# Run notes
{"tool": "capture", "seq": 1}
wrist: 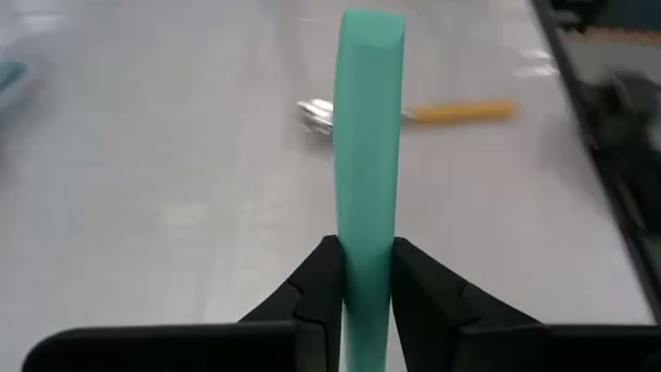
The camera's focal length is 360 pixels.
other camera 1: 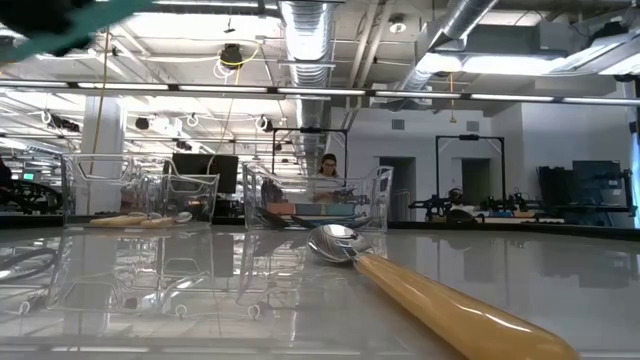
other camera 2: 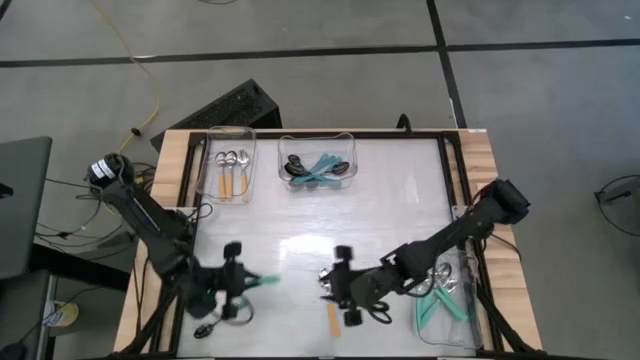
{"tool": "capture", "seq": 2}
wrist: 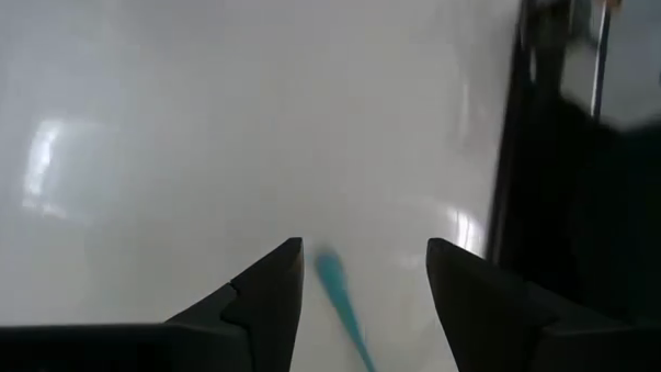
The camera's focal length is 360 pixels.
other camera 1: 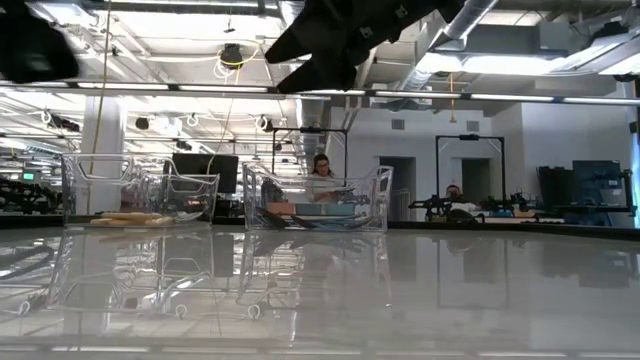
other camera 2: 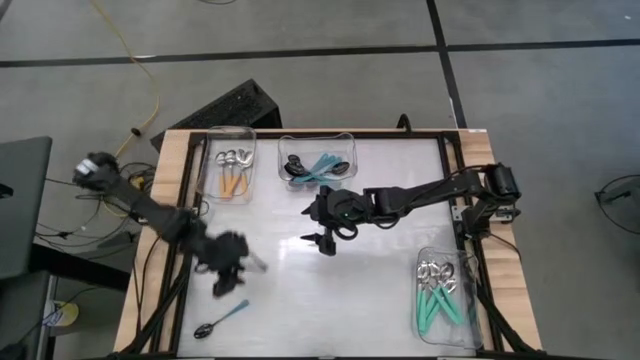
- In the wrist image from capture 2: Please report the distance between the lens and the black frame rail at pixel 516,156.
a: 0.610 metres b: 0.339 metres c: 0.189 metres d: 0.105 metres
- b
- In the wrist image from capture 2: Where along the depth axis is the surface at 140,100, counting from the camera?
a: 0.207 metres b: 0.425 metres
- a
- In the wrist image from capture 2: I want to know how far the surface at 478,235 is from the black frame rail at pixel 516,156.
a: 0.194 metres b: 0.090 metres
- b
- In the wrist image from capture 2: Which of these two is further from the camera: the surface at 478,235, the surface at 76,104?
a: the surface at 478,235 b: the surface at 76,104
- a
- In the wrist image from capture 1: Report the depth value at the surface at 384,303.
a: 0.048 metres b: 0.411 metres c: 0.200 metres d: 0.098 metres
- d
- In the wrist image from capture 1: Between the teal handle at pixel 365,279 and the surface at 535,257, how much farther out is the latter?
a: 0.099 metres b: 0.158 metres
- b
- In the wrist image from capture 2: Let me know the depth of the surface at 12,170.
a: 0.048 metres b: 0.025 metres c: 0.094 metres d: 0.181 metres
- d
